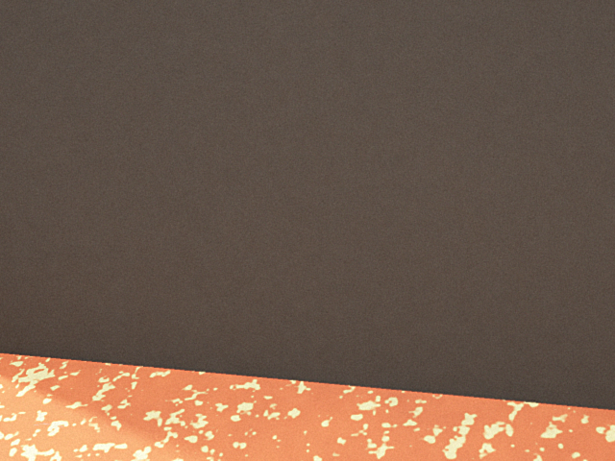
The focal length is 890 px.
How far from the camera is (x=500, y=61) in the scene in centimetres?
27.5

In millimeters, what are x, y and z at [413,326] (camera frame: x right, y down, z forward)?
(40, 36, 337)

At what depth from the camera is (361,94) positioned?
0.296 meters

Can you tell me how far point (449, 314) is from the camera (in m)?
0.329

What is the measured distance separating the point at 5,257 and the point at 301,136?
0.158 m

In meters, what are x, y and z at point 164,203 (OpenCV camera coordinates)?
(-0.055, -0.011, 0.346)

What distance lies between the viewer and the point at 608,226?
0.954 ft

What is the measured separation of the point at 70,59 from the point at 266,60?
0.254 feet

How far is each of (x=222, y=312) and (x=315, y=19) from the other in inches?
5.24

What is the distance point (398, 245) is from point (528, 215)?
49 millimetres

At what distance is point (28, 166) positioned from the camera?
360 millimetres

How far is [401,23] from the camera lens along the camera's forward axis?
0.918 feet

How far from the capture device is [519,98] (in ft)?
0.916

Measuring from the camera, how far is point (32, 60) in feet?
1.092

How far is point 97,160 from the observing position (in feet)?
1.138

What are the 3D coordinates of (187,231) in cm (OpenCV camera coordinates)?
(-4.7, 0.1, 35.0)
